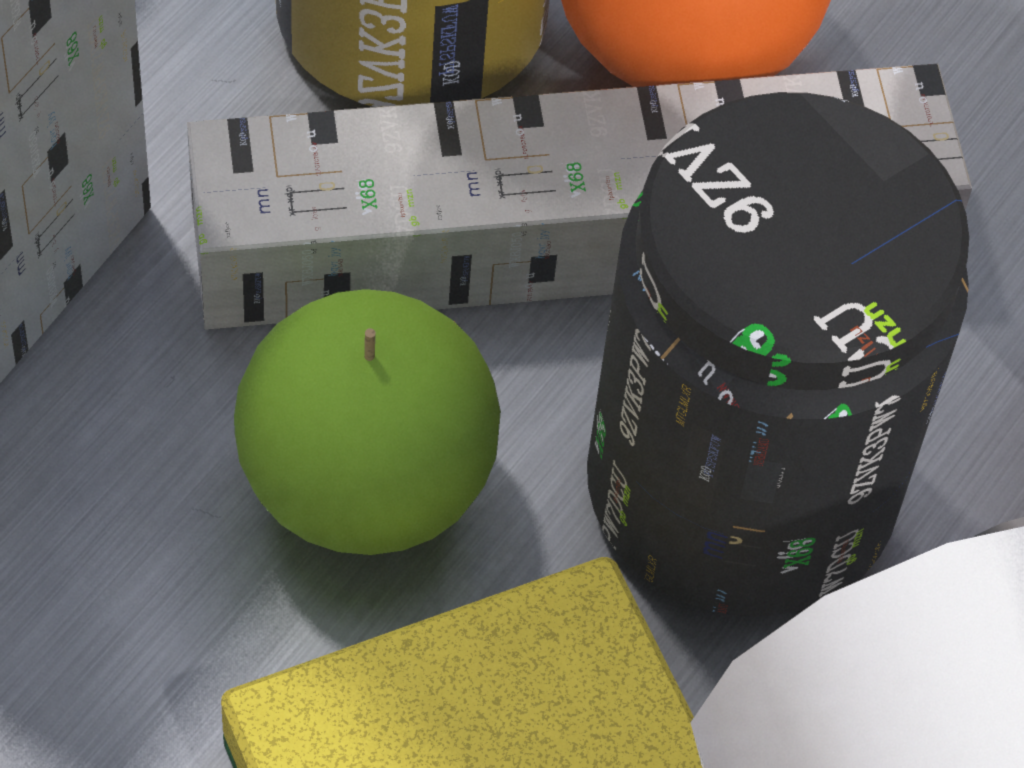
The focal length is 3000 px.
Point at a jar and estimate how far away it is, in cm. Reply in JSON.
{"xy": [775, 350], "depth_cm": 64.5}
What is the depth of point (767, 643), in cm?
38.6
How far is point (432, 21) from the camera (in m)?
0.782
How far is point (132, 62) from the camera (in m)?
0.743
